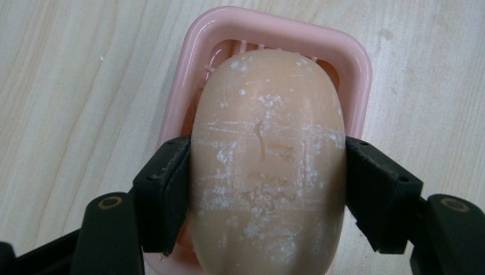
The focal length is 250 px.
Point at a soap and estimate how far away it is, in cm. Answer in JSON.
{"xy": [268, 146], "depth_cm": 7.6}
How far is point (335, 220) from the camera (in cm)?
8.1
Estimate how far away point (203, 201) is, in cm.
7.8
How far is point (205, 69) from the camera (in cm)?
12.0
